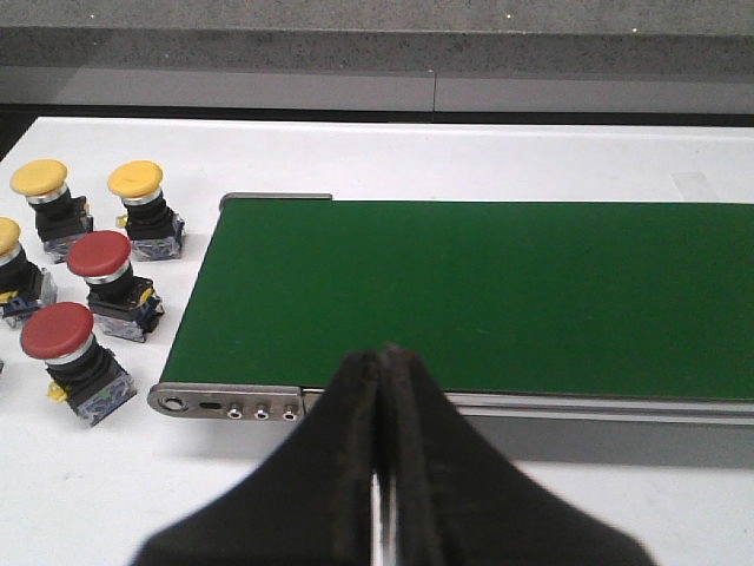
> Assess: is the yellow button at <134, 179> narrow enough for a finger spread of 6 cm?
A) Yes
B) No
A
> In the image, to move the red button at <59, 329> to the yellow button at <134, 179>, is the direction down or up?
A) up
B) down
A
